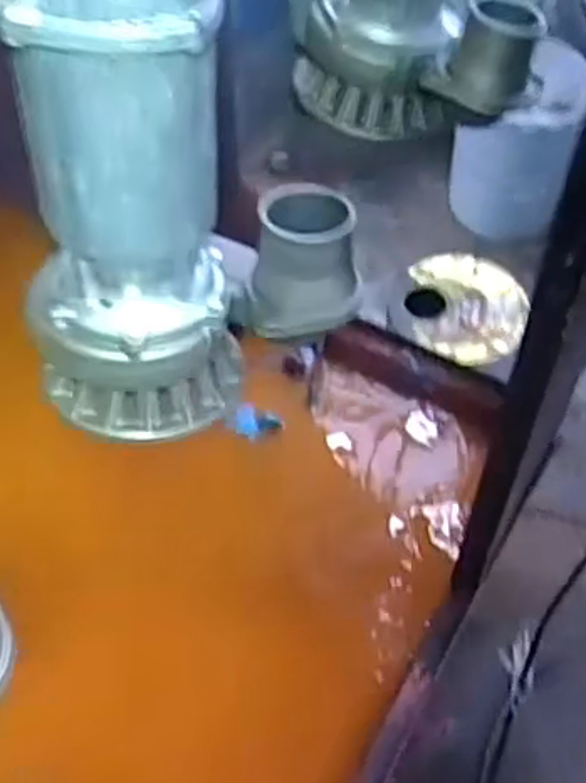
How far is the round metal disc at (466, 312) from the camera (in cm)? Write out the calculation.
Edge pixels: (399, 305), (530, 305)
Physical span ≈ 23.2 cm
Span in pixels = 530 − 399 = 131 px
Focal length ≈ 960 px
Distance = focal length × physical span ÷ span in pixels = 960 × 23.2 ÷ 131 = 170.0 cm
